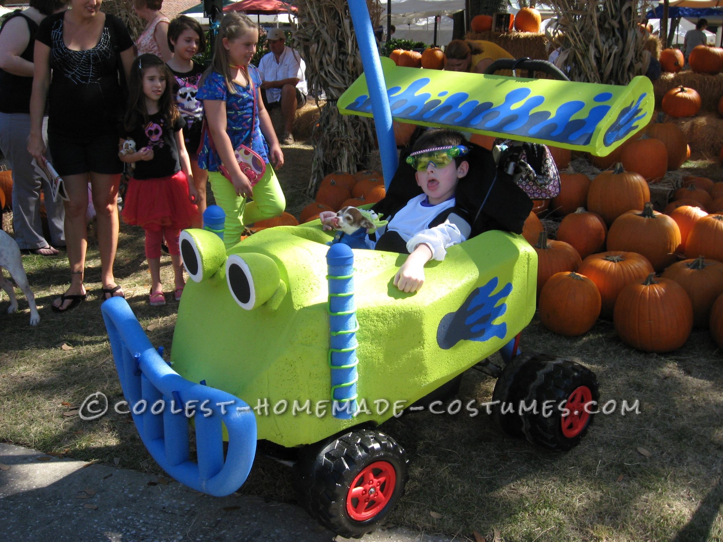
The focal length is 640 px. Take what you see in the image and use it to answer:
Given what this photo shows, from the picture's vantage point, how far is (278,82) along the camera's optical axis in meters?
10.8

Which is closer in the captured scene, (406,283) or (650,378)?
(406,283)

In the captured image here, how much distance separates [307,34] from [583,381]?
5.47 meters

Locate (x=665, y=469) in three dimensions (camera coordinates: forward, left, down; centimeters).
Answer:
(291, -138, 90)

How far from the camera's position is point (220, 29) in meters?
3.80

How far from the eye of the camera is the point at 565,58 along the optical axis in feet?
21.3

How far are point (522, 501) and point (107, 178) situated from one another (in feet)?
11.2

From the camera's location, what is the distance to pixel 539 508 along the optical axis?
2.68m

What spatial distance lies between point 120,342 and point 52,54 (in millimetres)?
2508

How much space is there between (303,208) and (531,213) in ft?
9.01

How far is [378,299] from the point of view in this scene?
2.40 m

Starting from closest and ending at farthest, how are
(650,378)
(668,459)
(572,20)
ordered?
(668,459) < (650,378) < (572,20)

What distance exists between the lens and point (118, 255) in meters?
5.98

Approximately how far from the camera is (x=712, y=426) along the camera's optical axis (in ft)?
10.6

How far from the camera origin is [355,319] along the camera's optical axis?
2.27 meters

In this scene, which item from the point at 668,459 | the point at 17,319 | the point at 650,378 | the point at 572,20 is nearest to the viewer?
the point at 668,459

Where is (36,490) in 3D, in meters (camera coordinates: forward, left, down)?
(2.82, 1.43, 0.97)

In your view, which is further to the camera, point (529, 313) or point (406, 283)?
point (529, 313)

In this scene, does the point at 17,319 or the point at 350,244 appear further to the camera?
the point at 17,319

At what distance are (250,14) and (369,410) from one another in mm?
20611

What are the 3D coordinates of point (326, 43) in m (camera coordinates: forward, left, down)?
(7.10, 0.39, -2.53)

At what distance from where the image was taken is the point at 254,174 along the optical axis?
4141 mm

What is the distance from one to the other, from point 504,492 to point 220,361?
4.47ft
